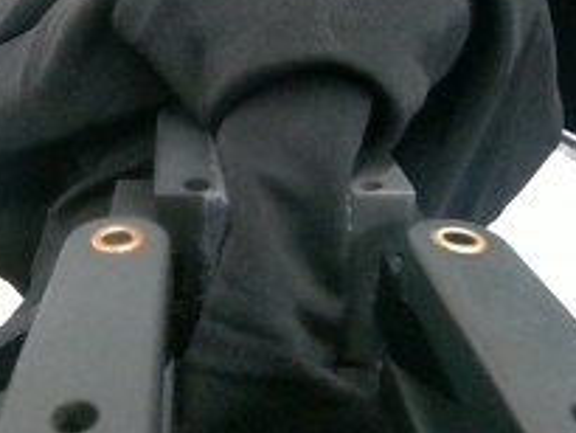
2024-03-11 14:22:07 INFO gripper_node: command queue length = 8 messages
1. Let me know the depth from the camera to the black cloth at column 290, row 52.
Approx. 9.2 cm
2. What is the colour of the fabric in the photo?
The fabric is black.
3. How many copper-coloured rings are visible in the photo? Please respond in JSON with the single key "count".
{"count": 2}
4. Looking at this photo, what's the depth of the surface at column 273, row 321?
Approx. 8.4 cm
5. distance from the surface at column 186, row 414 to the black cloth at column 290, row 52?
Approx. 5.5 cm
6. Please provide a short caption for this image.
Dark fabric between gripper jaws
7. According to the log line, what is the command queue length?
8 messages
